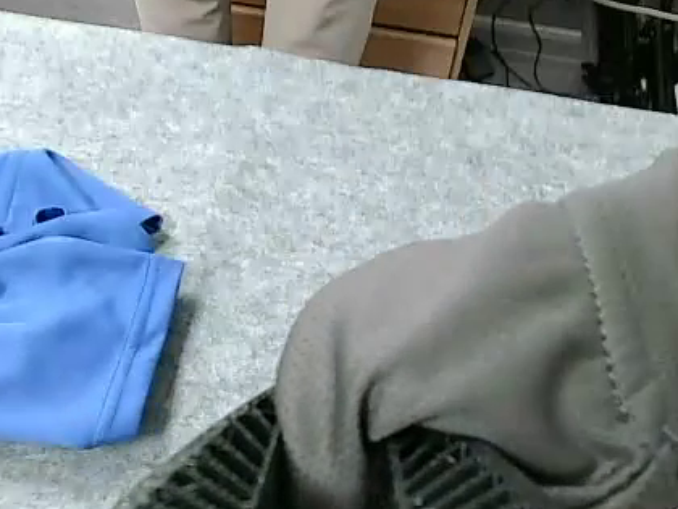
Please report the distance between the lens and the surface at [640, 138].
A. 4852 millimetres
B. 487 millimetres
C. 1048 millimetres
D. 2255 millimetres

B. 487 millimetres

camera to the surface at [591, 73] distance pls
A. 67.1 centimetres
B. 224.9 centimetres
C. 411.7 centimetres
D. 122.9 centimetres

D. 122.9 centimetres

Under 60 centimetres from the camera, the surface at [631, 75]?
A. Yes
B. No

B. No

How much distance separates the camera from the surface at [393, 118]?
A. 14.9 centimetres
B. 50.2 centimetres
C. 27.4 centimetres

B. 50.2 centimetres

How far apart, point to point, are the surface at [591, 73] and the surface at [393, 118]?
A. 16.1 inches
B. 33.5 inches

B. 33.5 inches

